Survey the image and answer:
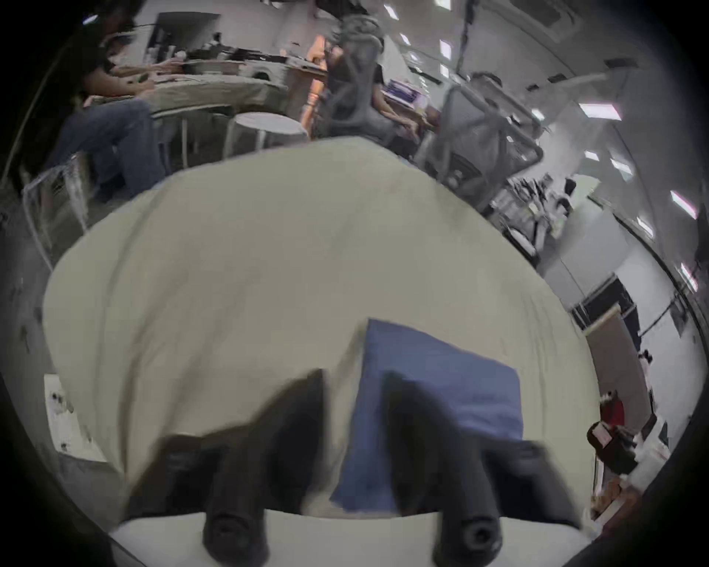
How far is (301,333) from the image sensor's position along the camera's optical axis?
0.594 feet

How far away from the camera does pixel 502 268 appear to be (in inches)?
21.42

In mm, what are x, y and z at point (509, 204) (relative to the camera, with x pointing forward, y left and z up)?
(2995, -2809, 1458)

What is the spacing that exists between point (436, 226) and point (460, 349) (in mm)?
319

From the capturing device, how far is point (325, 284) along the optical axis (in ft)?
0.75

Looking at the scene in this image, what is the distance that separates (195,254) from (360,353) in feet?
0.65

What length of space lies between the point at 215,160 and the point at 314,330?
1.60 m

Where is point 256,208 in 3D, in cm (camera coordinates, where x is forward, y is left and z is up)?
(25.5, 13.4, 10.3)

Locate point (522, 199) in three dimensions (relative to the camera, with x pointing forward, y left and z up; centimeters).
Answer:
(258.6, -278.9, 141.6)

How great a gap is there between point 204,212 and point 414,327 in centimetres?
29.8

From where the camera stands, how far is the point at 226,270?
0.601ft

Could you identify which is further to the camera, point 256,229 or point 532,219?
point 532,219

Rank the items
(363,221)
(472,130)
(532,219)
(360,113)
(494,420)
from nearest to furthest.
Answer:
(494,420)
(363,221)
(472,130)
(360,113)
(532,219)

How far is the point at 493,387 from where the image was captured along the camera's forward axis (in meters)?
0.22

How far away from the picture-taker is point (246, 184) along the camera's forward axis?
0.912ft

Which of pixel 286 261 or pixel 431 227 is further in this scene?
pixel 431 227

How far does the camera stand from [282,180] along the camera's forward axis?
0.33m

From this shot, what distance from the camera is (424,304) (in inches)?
10.94

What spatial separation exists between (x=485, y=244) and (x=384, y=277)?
515mm

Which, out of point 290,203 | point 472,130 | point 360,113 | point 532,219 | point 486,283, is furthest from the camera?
point 532,219

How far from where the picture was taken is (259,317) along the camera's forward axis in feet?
0.57

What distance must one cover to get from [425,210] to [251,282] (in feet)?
1.55

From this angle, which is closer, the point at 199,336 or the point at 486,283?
the point at 199,336
